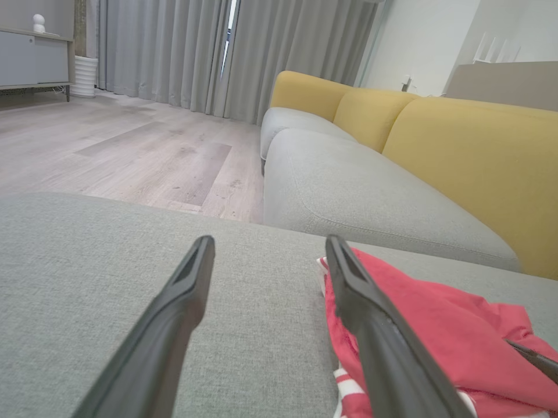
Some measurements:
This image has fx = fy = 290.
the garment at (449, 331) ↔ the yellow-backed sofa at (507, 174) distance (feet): 3
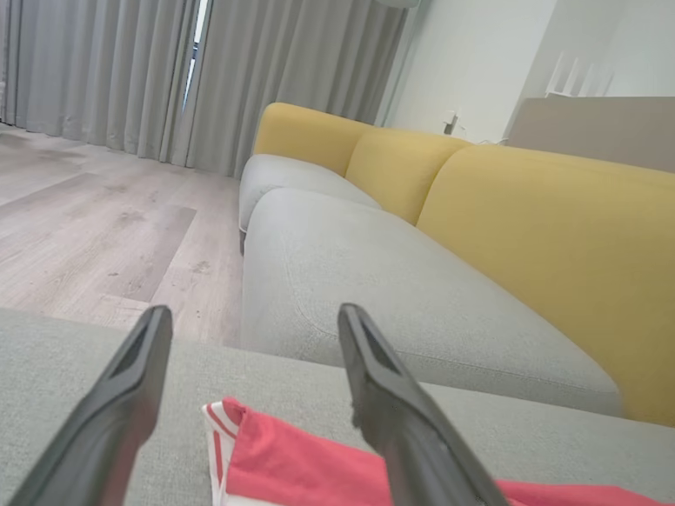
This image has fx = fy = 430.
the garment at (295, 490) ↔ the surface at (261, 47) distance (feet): 12
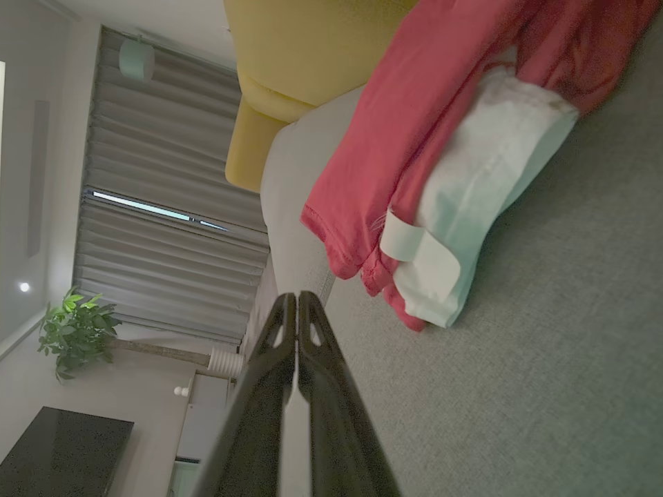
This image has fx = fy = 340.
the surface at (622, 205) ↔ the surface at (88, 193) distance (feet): 13
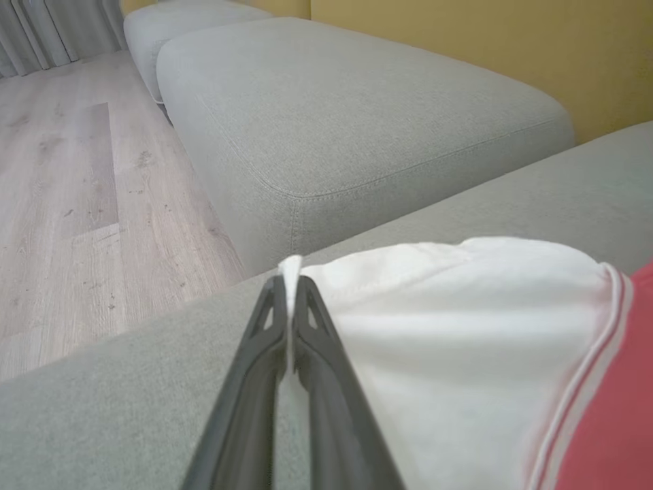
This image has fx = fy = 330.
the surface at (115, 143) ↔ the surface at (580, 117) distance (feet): 5
